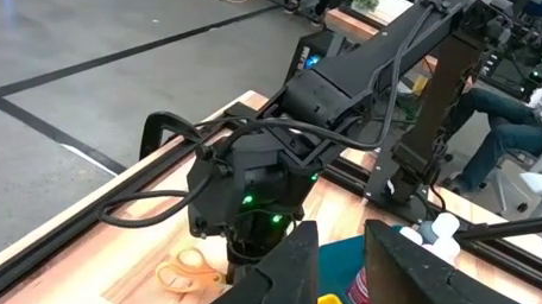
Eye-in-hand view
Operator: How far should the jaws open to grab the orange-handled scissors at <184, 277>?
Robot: 63 mm
